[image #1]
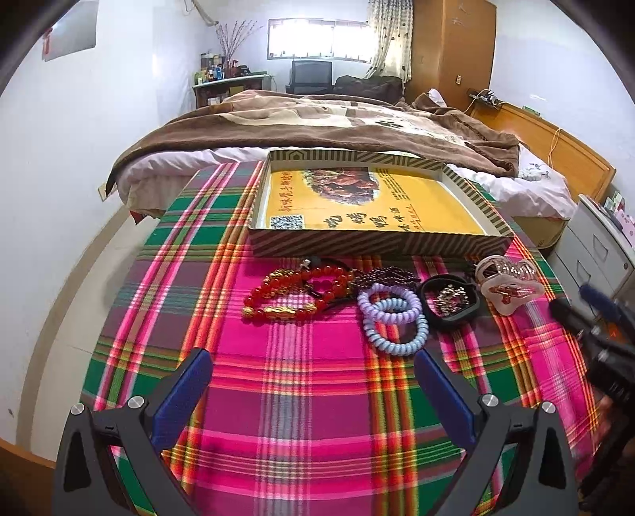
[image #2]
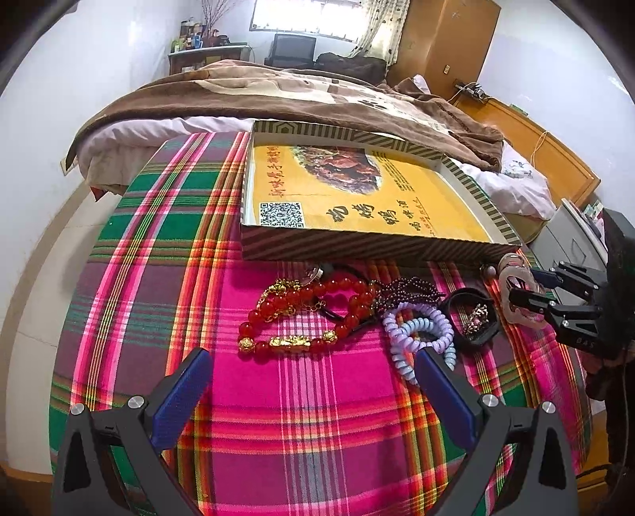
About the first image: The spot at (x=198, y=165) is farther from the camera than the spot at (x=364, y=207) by 0.25 metres.
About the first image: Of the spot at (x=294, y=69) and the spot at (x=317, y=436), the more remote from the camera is the spot at (x=294, y=69).
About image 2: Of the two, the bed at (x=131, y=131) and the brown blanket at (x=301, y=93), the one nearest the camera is the bed.
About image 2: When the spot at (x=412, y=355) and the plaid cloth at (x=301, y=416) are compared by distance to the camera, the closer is the plaid cloth at (x=301, y=416).
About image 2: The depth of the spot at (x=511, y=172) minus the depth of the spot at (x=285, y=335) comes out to 0.64 metres.
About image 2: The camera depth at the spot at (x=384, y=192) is 0.27 metres.
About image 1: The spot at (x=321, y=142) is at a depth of 0.62 metres.
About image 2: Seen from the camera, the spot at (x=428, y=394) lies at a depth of 0.09 metres.
